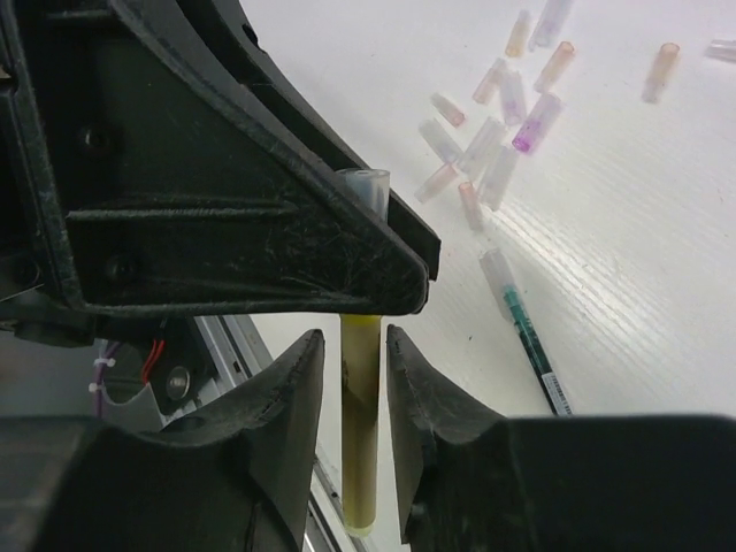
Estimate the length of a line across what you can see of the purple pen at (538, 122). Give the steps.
True size ≈ 4.2 cm
Endpoints: (521, 150), (555, 96)
Size in the image = √((555 − 521)² + (150 − 96)²) = 64 px
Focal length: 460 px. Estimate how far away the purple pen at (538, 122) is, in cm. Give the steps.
Depth = focal length × true size ÷ size in the image = 460 × 4.2 ÷ 64 = 30.2 cm
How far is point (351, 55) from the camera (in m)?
0.415
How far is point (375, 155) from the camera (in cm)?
36.8
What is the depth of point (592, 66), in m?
0.292
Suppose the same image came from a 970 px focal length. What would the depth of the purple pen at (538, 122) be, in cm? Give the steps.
Depth = focal length × true size ÷ size in the image = 970 × 4.2 ÷ 64 = 63.7 cm
